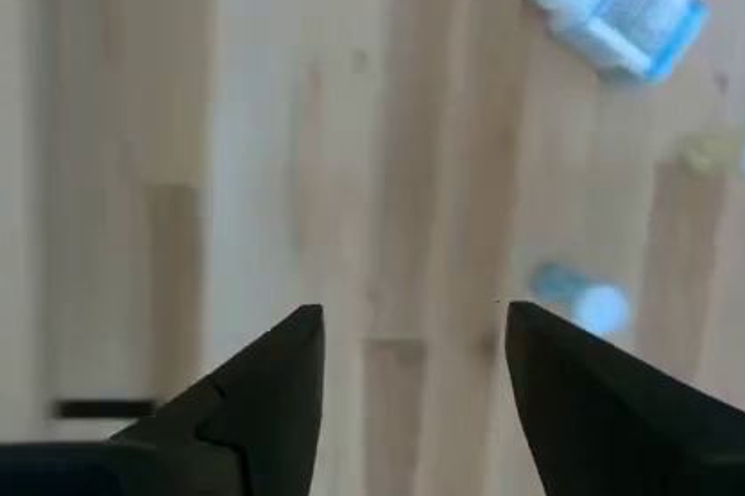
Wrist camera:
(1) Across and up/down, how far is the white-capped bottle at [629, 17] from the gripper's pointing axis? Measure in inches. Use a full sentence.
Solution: The in-plane displacement from the gripper axis to the white-capped bottle at [629, 17] amounts to 4.9 in to the right and 2.3 in up.
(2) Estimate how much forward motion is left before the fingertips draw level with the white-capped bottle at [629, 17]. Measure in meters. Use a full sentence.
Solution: Along the gripper's pointing direction, the white-capped bottle at [629, 17] lies ahead of the fingertips by 0.214 m.
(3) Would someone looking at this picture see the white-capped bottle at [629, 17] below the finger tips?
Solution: No.
